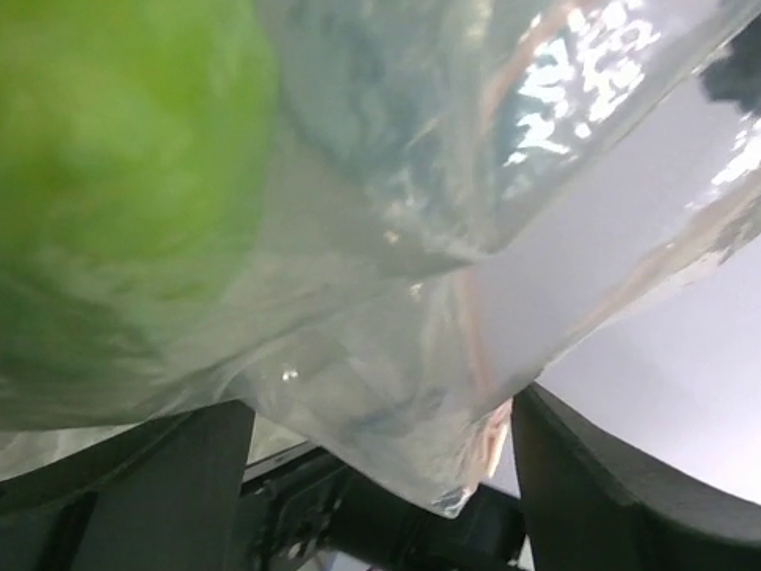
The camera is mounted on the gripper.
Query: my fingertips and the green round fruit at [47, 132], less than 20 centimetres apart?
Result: Yes.
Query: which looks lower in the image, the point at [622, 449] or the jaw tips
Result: The point at [622, 449].
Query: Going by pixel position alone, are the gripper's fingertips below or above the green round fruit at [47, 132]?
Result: Below.
